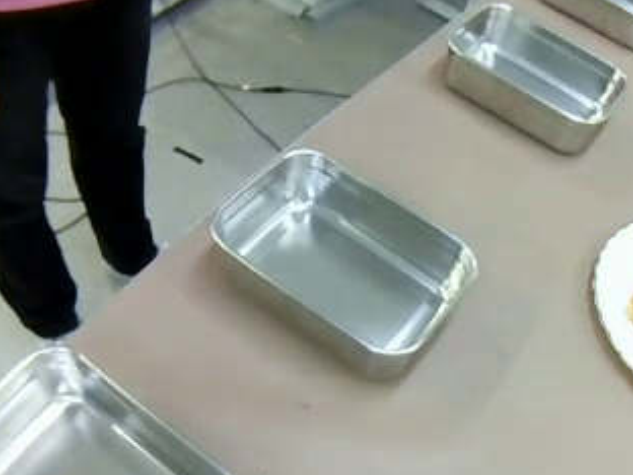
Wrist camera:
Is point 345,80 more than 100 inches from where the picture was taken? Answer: no
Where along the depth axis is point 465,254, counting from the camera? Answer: Maybe 22.0 inches.
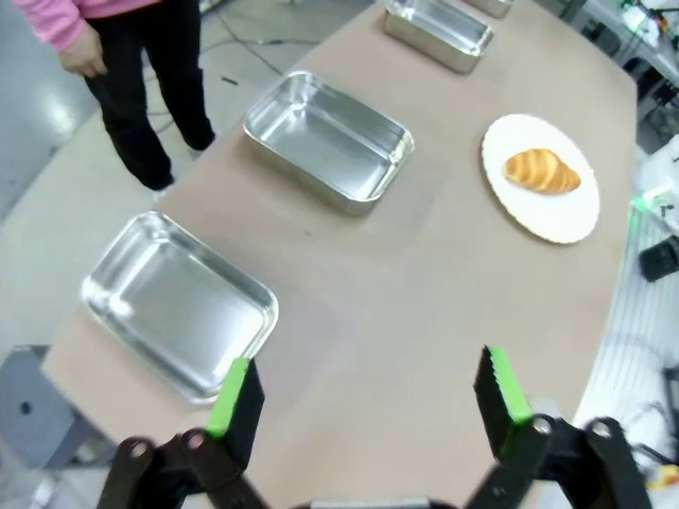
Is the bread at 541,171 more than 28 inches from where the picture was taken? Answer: no
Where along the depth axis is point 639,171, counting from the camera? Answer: Maybe 29.1 inches.
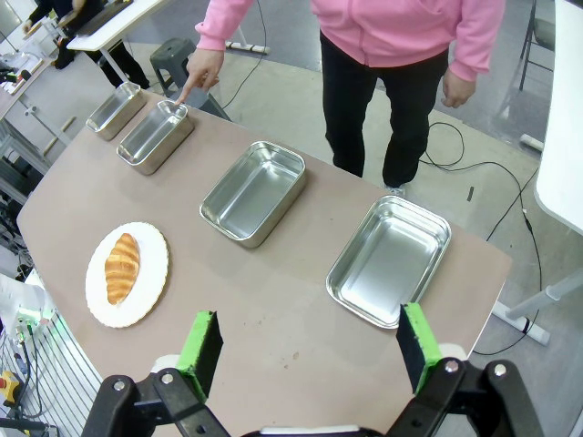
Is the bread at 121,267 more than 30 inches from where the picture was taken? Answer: no
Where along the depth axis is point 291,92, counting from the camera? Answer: Maybe 80.0 inches.
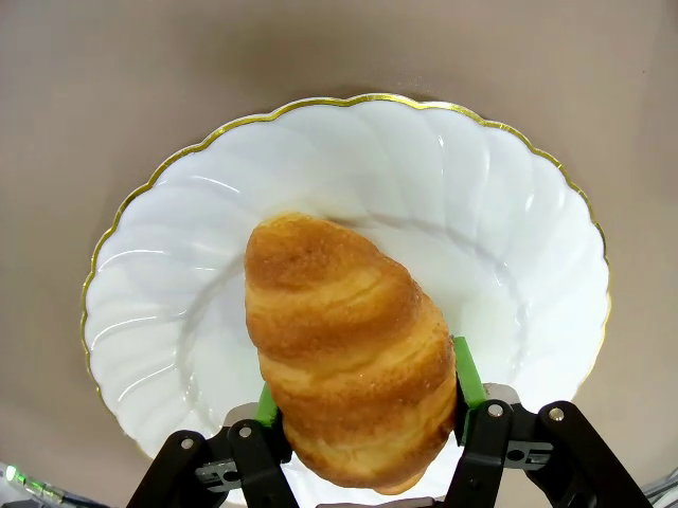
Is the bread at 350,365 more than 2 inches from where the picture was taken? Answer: yes
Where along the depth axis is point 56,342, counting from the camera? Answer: Maybe 5.5 inches.
